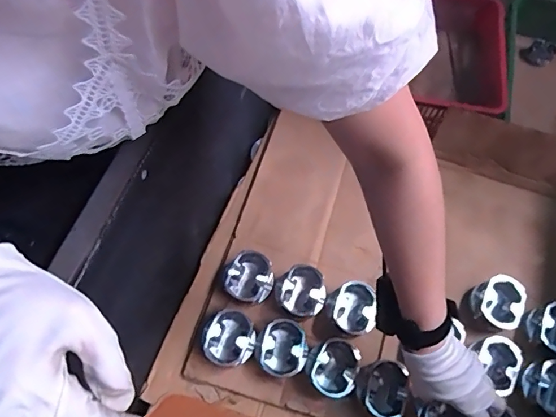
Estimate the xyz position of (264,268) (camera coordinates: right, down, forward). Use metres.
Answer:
(-0.020, 0.092, 0.680)

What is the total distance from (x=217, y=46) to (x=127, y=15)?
4.9cm

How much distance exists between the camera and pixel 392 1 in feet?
0.754

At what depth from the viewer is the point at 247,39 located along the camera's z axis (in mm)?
225

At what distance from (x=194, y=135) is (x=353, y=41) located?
0.258 metres

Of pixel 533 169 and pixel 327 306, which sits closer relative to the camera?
pixel 327 306

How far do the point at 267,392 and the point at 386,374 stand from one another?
0.170 metres

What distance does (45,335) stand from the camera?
0.842 feet

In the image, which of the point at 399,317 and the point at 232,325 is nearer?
the point at 399,317

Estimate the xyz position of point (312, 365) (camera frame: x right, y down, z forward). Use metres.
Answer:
(0.048, 0.219, 0.611)

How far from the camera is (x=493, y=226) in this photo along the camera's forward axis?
2.466 feet

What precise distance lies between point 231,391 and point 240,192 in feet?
1.034

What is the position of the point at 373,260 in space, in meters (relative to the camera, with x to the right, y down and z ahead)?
(0.154, 0.085, 0.713)

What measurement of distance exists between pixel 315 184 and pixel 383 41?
0.518 meters

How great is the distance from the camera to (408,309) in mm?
455

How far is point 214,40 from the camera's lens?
0.813ft

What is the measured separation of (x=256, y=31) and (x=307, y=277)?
50.4 centimetres

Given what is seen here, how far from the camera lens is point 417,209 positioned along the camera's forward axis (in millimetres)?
386

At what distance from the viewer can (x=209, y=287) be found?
689 mm

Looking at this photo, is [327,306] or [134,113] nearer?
[134,113]

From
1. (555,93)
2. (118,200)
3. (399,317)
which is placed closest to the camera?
(118,200)

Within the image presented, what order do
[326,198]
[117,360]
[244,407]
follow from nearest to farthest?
[117,360], [244,407], [326,198]

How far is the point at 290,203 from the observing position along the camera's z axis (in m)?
0.751
